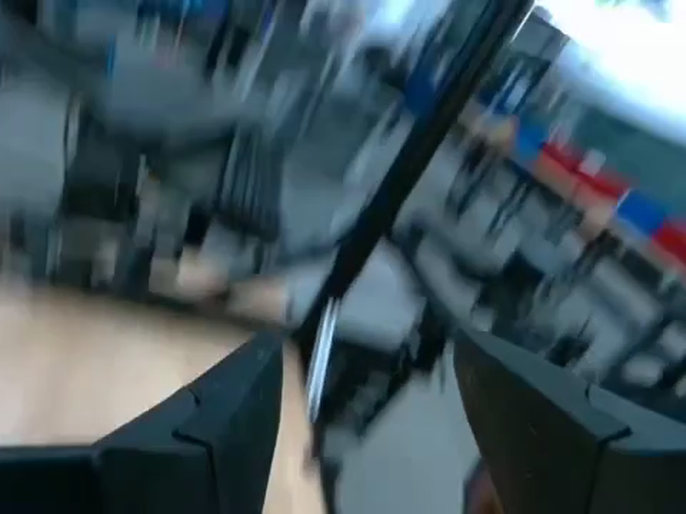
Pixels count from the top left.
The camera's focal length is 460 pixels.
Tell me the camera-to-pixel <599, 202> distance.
3.24 m.
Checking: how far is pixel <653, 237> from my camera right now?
2.93 m.
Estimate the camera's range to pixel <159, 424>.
0.06 m.
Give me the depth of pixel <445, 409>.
2.05 m.
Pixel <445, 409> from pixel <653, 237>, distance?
1.89 m.
